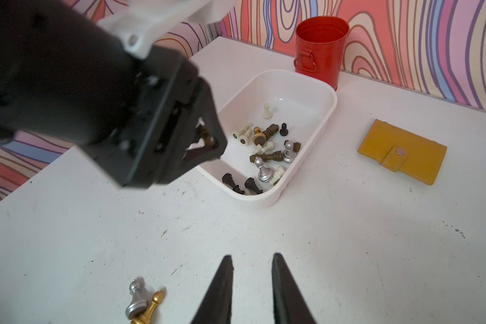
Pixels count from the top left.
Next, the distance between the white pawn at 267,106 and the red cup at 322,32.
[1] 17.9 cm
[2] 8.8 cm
[1] 17.9 cm
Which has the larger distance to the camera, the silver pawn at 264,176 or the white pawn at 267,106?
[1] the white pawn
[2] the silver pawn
[1] the white pawn
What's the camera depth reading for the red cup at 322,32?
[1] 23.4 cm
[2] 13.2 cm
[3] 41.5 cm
[3] 41.5 cm
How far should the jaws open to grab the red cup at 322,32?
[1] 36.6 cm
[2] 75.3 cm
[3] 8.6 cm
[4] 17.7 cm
[3] 8.6 cm
